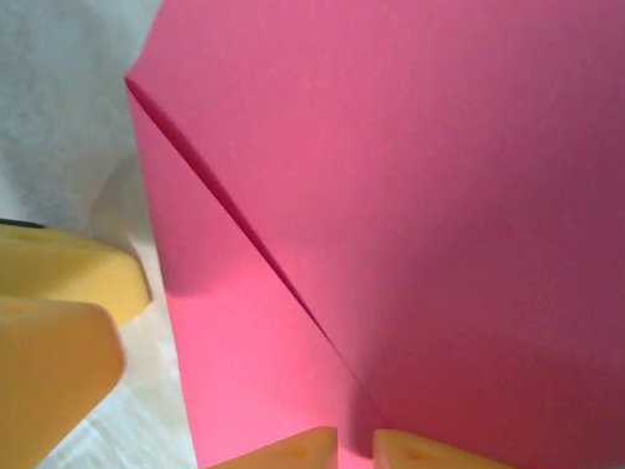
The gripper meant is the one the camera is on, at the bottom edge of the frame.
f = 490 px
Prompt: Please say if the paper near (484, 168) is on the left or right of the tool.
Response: To line up with the paper near (484, 168), the gripper must shift right.

